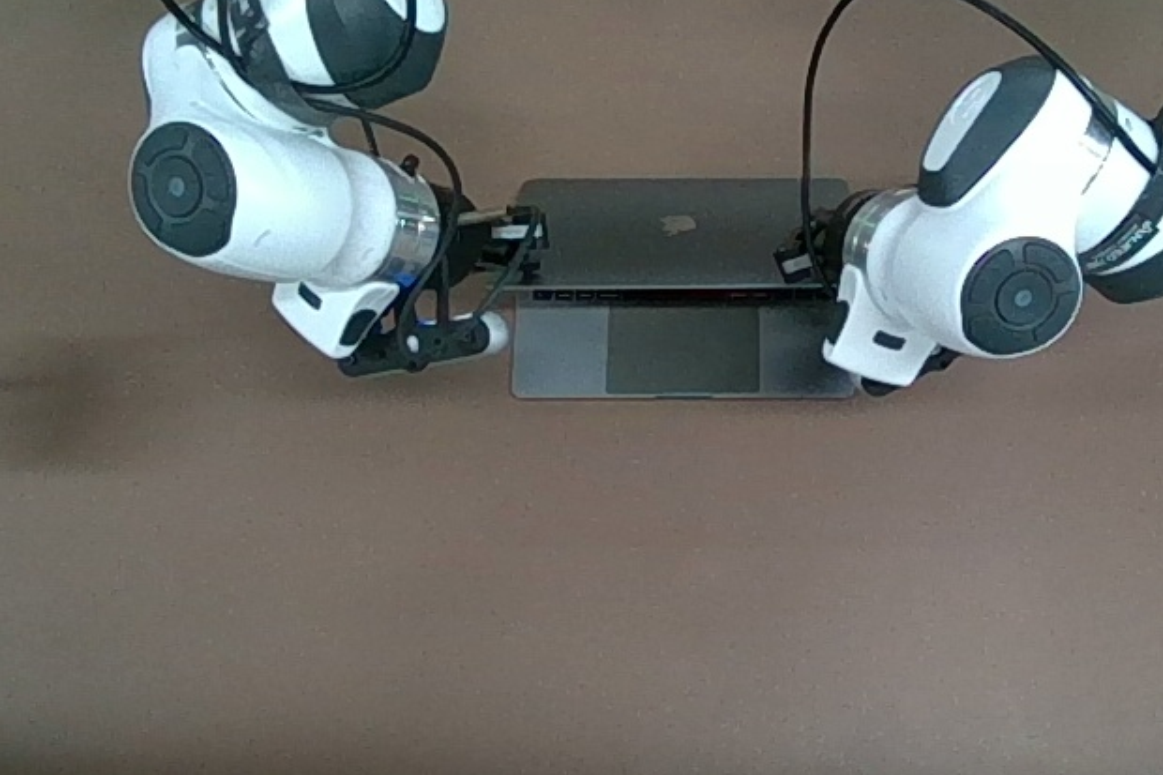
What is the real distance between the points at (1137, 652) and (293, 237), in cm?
74.4
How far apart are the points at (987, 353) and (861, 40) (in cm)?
61.1
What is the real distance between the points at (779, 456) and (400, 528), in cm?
33.3
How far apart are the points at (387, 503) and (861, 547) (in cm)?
41.2
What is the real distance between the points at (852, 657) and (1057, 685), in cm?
17.1
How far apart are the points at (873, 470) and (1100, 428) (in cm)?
20.6
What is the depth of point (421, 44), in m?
0.68
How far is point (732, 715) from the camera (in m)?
1.00
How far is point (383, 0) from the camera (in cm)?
65.3
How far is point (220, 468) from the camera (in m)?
1.07
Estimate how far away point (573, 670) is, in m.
1.02
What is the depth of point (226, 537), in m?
1.05
